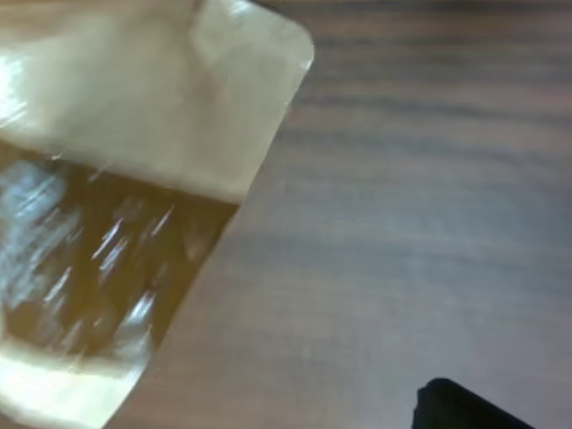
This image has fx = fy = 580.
Give me the depth of the spot at 450,334. Use a full sentence.
Answer: The distance between the camera and the spot at 450,334 comes out to 0.168 m.
Are the camera and the spot at 40,60 less than 0.075 m apart? Reply YES or NO.
Answer: NO.
Which has the lower depth value, the spot at 149,101 or the spot at 535,203? Use a full sentence.
Answer: Comparing how far the spot at 149,101 and the spot at 535,203 are from the camera, the nearer is the spot at 149,101.
How far does the spot at 384,153 lie from the point of view of this shot? Use a full sentence.
Answer: Looking through the camera, the spot at 384,153 is about 0.139 m away.
Is the spot at 461,341 less than 0.1 m out from the lens? Reply YES or NO.
Answer: NO.
Give me the range from the camera to the spot at 486,307. Use a full sentence.
Answer: The distance between the camera and the spot at 486,307 comes out to 0.160 m.
The spot at 450,334 is how far from the spot at 461,341? Reply in plain English.
Answer: Straight-line distance, the spot at 461,341 to the spot at 450,334: 0.003 m.
